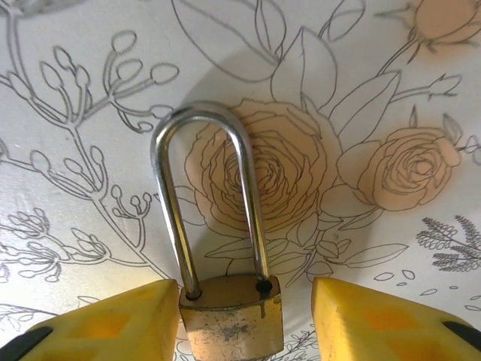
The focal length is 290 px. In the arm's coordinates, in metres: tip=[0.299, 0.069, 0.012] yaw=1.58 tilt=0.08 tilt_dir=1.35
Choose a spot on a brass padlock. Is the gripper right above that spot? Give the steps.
Brass padlock: at (233, 323)
Spot straight below the gripper: (246, 292)
Gap right in the picture ≈ -0.005 m
Gap up in the picture ≈ -0.001 m
Picture right, in the arm's axes = (cos(yaw), sin(yaw)) = (cos(1.58), sin(1.58)) = (-0.009, 1.000)
Picture up, in the arm's axes = (-sin(yaw), cos(yaw)) = (-1.000, -0.009)
Move = gap right × picture right + gap up × picture up = -0.005 × (-0.009, 1.000) + (-0.001) × (-1.000, -0.009) = (0.001, -0.005) m
Goal = tip + move = (0.299, 0.069) + (0.001, -0.005) = (0.300, 0.064) m
Distance to move = √(0.001² + (-0.005)²) = 0.005 m
Lined up (within 0.02 m)? 0.005 < 0.02, so yes
